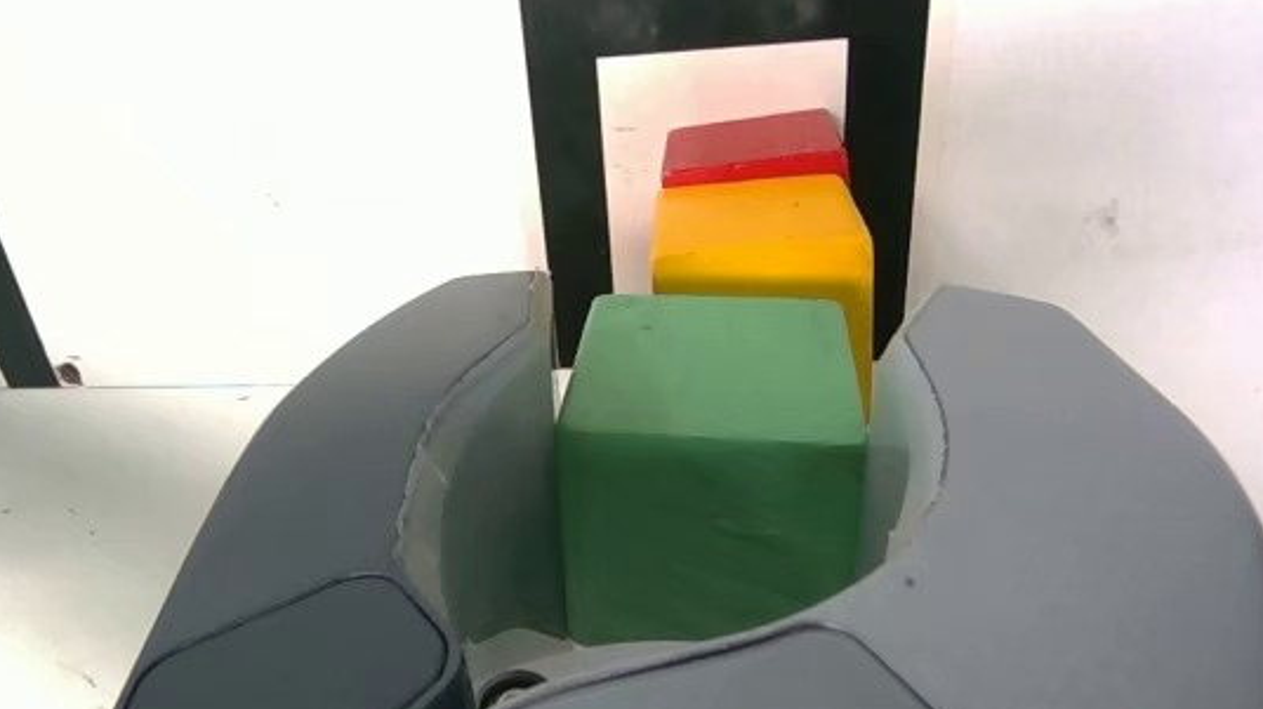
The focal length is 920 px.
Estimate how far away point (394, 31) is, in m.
0.23
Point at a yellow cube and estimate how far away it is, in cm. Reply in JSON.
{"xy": [759, 236], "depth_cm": 17.1}
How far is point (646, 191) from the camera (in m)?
0.25
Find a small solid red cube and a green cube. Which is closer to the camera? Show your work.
Small solid red cube: pixel (781, 144), depth ≈ 20.6 cm
Green cube: pixel (766, 486), depth ≈ 11.6 cm
Depths: 11.6 < 20.6
Closer to the camera: green cube
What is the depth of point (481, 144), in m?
0.25
